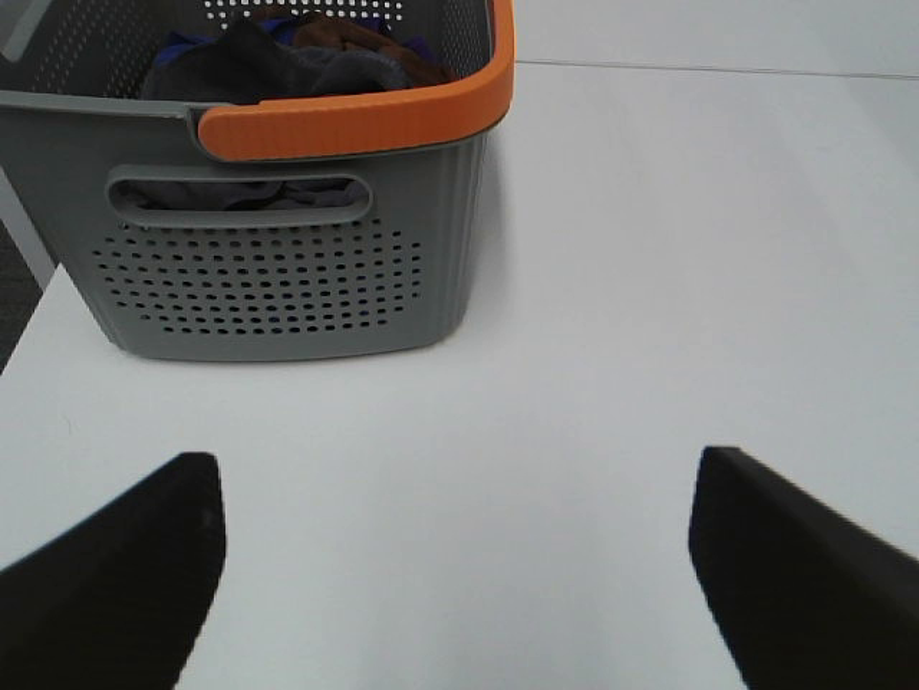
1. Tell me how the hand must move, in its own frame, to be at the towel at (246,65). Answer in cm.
13.3 centimeters left, then 5.8 centimeters up, then 39.6 centimeters forward.
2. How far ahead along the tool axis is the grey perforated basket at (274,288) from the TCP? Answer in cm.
25.3 centimeters.
